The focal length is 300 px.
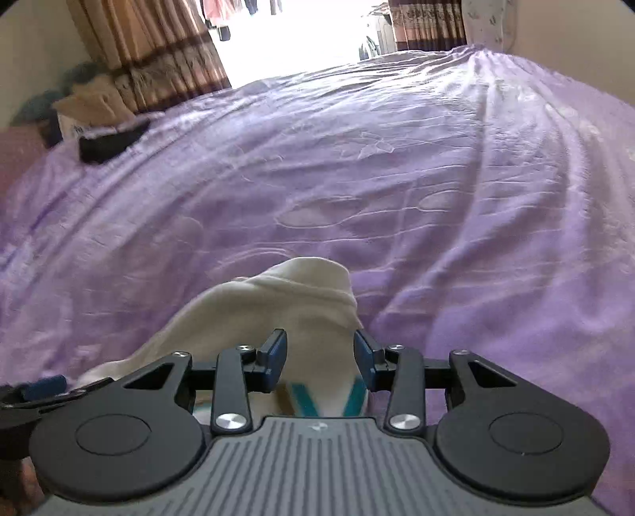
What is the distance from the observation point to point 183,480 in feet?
0.124

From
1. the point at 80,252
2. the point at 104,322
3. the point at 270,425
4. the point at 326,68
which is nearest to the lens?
the point at 270,425

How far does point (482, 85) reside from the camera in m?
0.546

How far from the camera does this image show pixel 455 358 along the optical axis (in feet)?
0.278

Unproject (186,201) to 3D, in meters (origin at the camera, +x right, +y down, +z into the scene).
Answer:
(-0.182, -0.086, 0.351)

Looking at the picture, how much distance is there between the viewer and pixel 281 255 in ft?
0.816

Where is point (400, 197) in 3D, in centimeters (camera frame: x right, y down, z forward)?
(7.2, -6.8, 27.5)

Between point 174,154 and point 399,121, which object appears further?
point 174,154

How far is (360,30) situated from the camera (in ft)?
5.793

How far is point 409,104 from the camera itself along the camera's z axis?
47.4 cm

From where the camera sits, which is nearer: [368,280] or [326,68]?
[368,280]

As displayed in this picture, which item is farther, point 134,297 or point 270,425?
point 134,297

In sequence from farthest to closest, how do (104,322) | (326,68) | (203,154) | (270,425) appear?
(326,68) → (203,154) → (104,322) → (270,425)

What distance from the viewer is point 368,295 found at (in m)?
0.204

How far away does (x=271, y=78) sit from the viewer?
0.983m

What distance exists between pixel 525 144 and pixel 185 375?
436 millimetres

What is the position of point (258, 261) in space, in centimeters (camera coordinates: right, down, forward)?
(-5.7, -0.5, 24.9)

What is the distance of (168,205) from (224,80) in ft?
4.498

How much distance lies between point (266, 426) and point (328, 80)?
0.928 metres

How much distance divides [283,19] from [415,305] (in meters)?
2.574

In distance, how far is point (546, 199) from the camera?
0.753 ft

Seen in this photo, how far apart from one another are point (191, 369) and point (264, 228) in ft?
0.695
